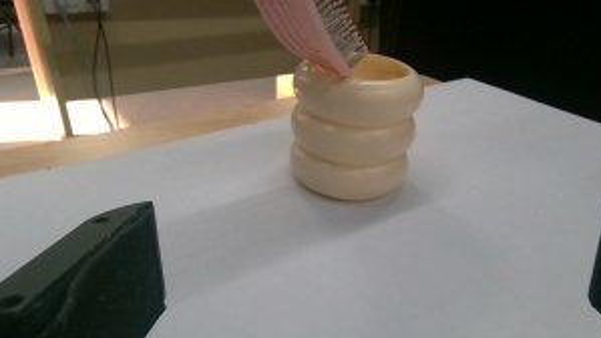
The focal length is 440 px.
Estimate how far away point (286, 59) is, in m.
1.796
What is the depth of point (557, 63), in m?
1.095
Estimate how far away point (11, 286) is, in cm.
6.0
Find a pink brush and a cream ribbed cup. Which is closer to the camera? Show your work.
Pink brush: pixel (298, 1), depth ≈ 26.5 cm
Cream ribbed cup: pixel (352, 115), depth ≈ 31.5 cm
Comparison: 26.5 < 31.5
Closer to the camera: pink brush
